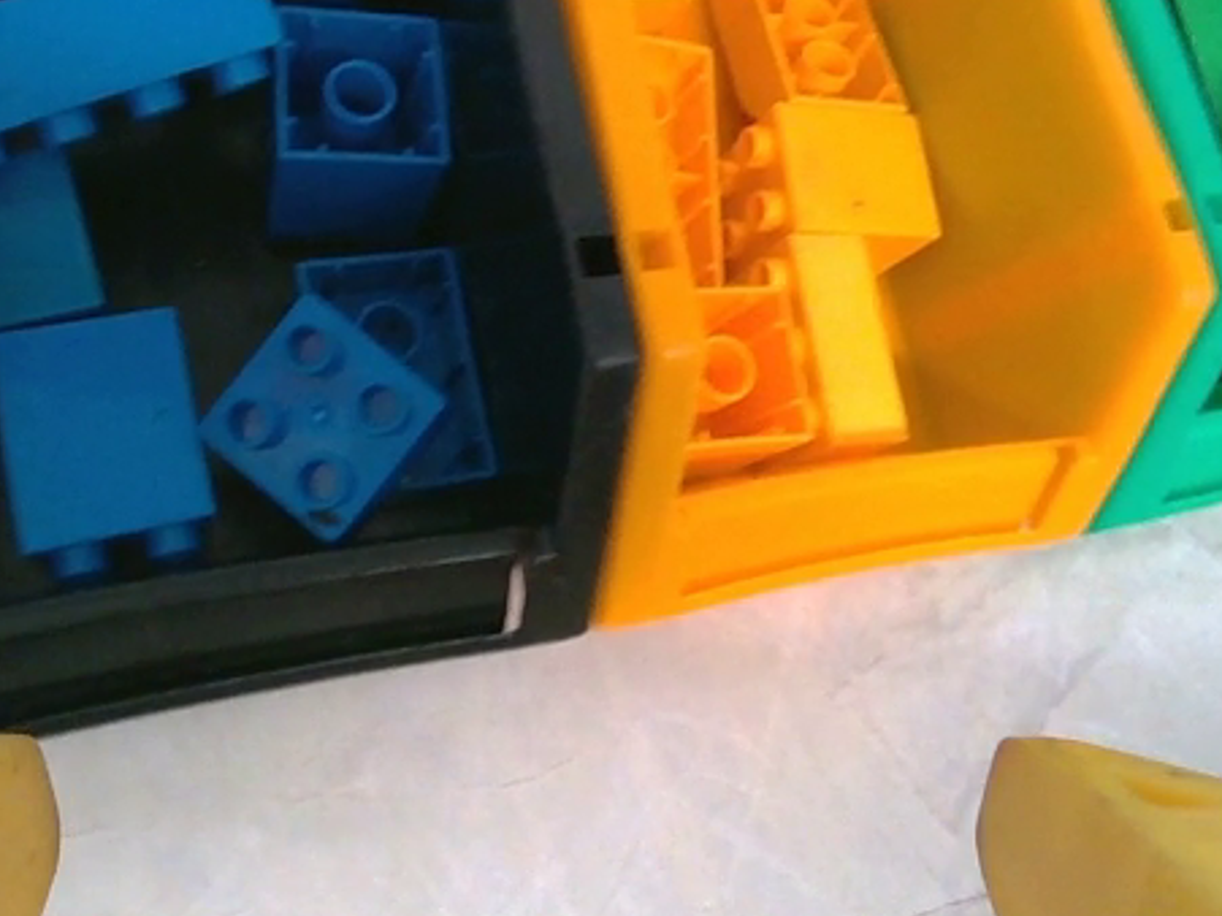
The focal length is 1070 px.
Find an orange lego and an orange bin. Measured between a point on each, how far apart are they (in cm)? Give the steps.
Orange lego: at (825, 163), depth ≈ 23.9 cm
Orange bin: at (979, 250), depth ≈ 24.5 cm
Difference in the image plane ≈ 4.2 cm
Depth difference = 24.5 − 23.9 = 0.6 cm
Straight-line distance = √(difference in the image plane² + depth difference²) = √(4.2² + 0.6²) = 4.2 cm
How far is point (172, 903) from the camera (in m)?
0.194
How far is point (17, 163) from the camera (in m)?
0.186
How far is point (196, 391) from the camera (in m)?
0.217
